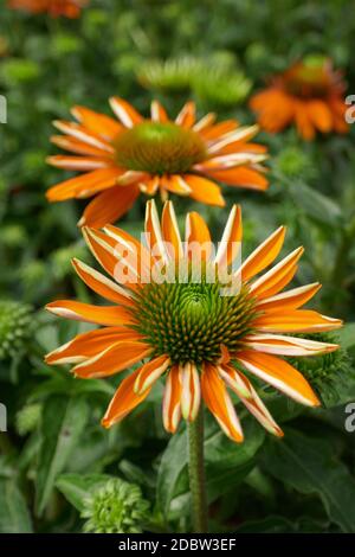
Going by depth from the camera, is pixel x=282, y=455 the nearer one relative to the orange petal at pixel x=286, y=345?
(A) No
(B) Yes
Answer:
(A)
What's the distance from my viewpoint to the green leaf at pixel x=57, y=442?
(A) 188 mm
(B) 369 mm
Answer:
(B)
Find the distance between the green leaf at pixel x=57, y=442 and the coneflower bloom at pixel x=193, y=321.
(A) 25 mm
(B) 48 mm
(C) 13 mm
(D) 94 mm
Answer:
(D)
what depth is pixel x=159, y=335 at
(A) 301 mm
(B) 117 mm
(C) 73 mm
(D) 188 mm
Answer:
(A)
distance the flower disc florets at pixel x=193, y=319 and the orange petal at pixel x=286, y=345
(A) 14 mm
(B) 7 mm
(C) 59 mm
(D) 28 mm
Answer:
(D)
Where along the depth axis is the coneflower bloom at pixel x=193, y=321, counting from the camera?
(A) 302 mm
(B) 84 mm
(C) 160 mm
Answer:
(A)
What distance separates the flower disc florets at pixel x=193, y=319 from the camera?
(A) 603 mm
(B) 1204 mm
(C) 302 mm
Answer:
(C)
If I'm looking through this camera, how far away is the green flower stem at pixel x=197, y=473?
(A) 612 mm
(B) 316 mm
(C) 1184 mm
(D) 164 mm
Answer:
(B)
